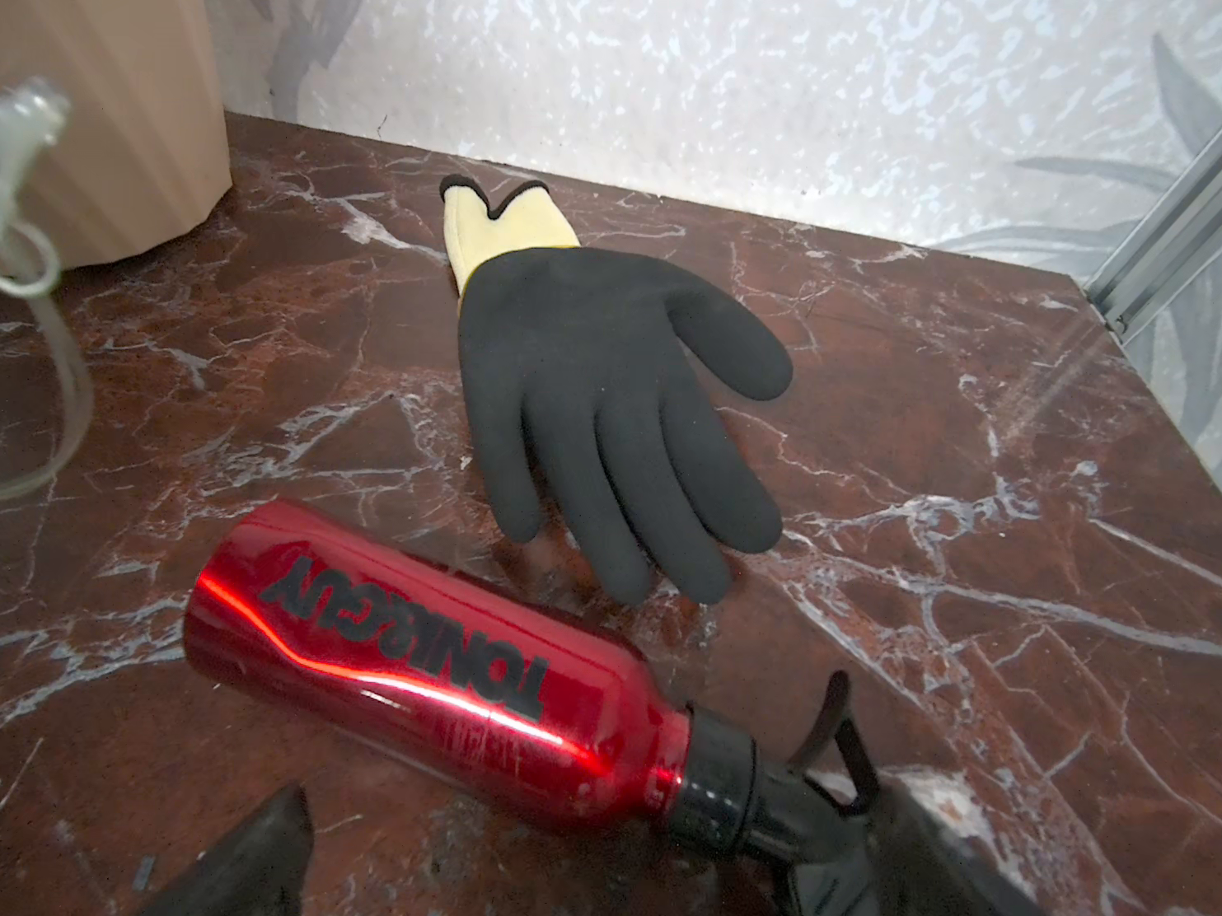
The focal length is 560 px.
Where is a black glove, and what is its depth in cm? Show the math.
Location: (578, 375)
Endpoints: (466, 403), (791, 366)
Apparent span = √((791 − 466)² + (403 − 366)²) = 327 px
True span ≈ 13.3 cm
Depth = focal length × true span / apparent span = 560 × 13.3 / 327 = 22.8 cm
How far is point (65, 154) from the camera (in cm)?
21.9
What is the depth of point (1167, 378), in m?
0.373
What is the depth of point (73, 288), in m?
0.249
